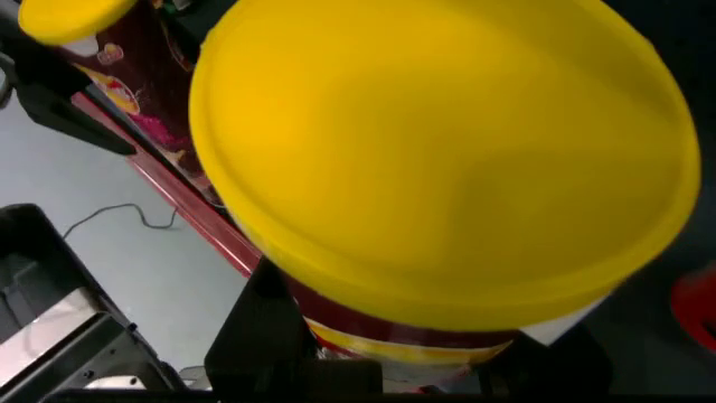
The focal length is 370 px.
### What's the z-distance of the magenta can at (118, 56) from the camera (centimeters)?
About 19.9 cm from the camera.

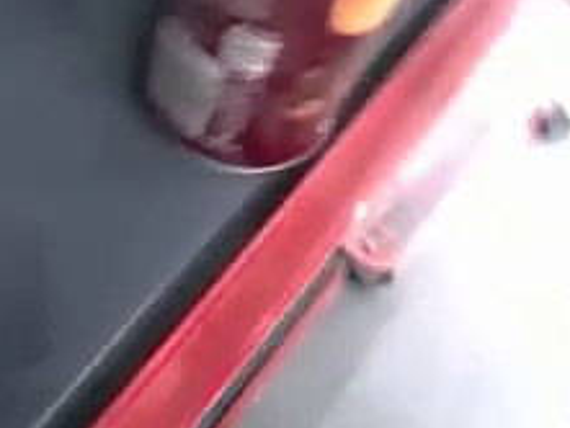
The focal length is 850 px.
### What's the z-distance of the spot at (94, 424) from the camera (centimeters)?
About 22.3 cm from the camera.

